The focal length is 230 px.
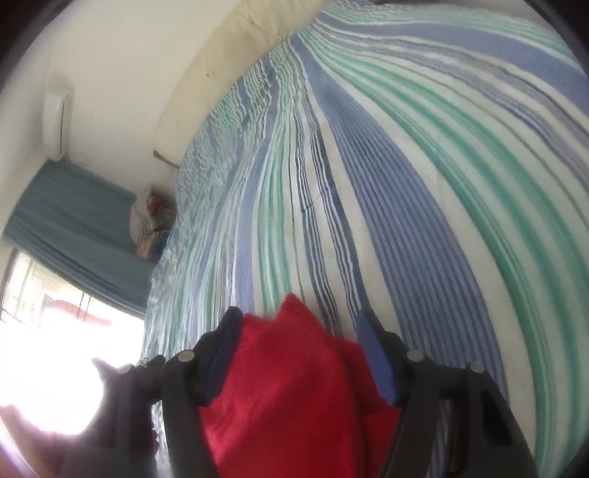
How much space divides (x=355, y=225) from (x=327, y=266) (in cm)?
3.8

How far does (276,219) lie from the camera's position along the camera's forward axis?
25.7 centimetres

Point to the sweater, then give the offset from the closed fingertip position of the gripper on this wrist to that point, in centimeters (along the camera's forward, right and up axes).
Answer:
[287,397], offset (-0.1, -0.8, -6.0)

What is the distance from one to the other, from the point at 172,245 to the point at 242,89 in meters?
0.903

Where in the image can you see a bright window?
(48, 331)

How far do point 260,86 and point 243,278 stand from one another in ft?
3.198

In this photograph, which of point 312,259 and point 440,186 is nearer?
point 440,186

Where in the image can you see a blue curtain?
(74, 228)

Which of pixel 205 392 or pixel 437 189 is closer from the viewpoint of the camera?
pixel 205 392

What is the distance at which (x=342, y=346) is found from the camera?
0.135m

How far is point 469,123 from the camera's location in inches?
4.12

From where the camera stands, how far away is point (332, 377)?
0.403ft

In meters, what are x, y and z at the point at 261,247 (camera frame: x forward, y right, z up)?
(0.262, -0.043, 0.006)

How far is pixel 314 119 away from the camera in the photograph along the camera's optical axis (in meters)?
0.311

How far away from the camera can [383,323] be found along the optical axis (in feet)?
0.407

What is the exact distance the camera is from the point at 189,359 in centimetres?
7.0

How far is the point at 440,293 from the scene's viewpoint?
104 mm

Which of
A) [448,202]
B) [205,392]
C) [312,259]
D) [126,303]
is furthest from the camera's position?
[126,303]

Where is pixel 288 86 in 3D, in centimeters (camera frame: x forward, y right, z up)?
(62.7, -3.4, 57.4)

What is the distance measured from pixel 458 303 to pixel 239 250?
0.924 ft
